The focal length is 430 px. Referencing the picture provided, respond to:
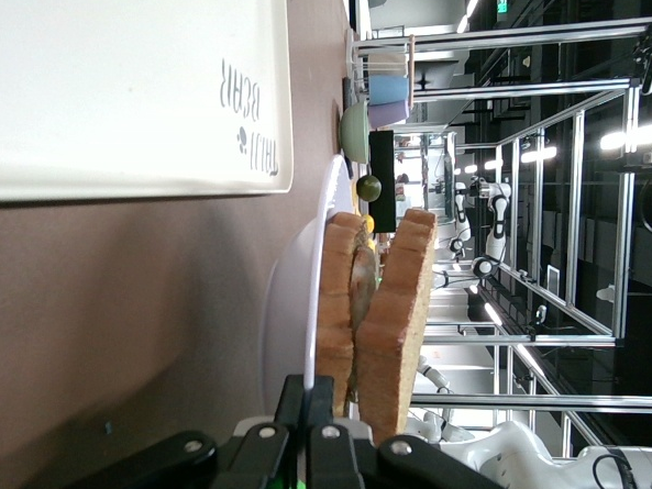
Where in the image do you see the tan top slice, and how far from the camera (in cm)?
[404, 315], 17.7 cm

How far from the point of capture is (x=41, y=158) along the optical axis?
125 mm

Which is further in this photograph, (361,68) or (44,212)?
(361,68)

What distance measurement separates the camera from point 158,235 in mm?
194

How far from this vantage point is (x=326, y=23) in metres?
0.756

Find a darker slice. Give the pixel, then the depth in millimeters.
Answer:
(334, 315), 177 millimeters

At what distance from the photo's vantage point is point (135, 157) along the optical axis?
0.173 m

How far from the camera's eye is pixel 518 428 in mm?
814

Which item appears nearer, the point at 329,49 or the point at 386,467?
the point at 386,467

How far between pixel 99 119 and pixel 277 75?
26.4 cm

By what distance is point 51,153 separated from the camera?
13.0 centimetres

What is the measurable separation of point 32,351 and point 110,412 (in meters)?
0.045

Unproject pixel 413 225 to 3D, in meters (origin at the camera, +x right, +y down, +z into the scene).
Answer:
(0.046, -0.010, 0.221)

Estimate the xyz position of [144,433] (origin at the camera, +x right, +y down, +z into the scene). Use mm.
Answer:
(-76, 79, 177)

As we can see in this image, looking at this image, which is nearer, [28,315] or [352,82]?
[28,315]

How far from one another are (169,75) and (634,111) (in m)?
2.010

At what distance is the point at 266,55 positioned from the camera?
0.362m

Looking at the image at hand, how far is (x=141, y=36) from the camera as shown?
179mm

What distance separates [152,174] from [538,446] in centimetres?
85.4
